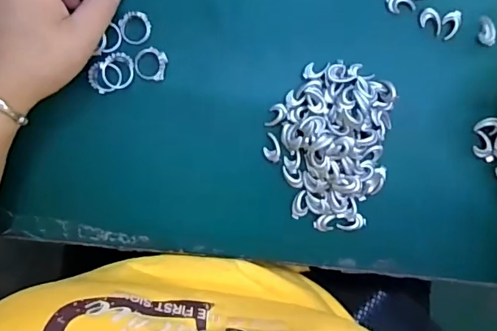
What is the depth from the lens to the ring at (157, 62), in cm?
32.9
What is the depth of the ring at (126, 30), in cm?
32.5
